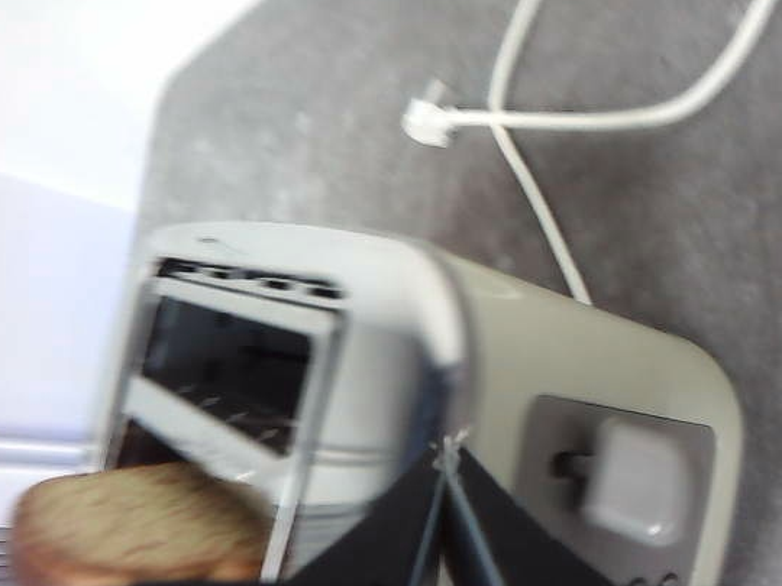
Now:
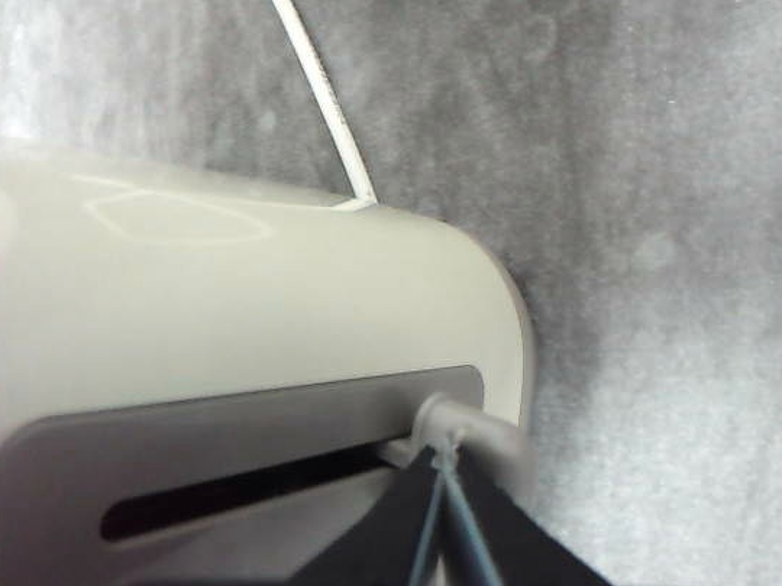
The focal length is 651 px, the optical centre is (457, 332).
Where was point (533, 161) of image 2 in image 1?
[736, 294]
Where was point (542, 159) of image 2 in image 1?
[743, 294]
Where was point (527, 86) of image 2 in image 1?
[732, 243]
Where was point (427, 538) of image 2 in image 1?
on the gripper
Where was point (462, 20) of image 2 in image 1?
[678, 199]
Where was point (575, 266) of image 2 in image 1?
[773, 370]
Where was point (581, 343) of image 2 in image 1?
[778, 429]
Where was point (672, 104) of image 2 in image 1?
out of view
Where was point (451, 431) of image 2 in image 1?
moved
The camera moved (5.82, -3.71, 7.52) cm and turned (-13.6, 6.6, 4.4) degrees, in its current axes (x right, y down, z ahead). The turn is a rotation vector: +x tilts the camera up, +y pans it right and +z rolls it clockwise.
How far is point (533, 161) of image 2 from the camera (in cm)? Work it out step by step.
In image 1: (736, 294)
Lens distortion: small
Without the rotation = (736, 294) rotated by (13.6, -6.6, -4.4) degrees = (652, 120)
Shift in x = 652 - 533 = 119 px
Pixels from centre = 652 - 457 = 195 px
Depth = (focal length * move right - pixels from centre * move ahead) / shift = (651 * 5.82 - 195 * 7.52) / 119 = (3788.82 - 1466.4) / 119 = 2322.42 / 119 = 19.5 cm
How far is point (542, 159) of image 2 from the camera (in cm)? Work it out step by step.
In image 1: (743, 294)
Lens distortion: small
Without the rotation = (743, 294) rotated by (13.6, -6.6, -4.4) degrees = (658, 119)
Shift in x = 658 - 542 = 116 px
Pixels from centre = 658 - 457 = 201 px
Depth = (focal length * move right - pixels from centre * move ahead) / shift = (651 * 5.82 - 201 * 7.52) / 116 = (3788.82 - 1511.52) / 116 = 2277.3 / 116 = 19.6 cm
